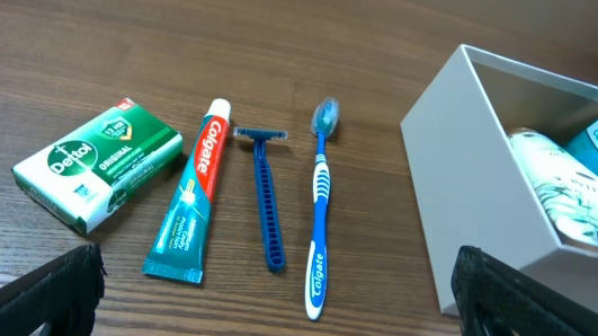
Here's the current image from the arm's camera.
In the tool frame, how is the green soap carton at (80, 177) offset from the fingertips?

11.7 cm to the left, 4.5 cm down, 10.9 cm forward

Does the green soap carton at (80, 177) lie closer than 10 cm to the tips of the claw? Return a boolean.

False

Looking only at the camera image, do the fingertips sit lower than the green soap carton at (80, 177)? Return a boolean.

True

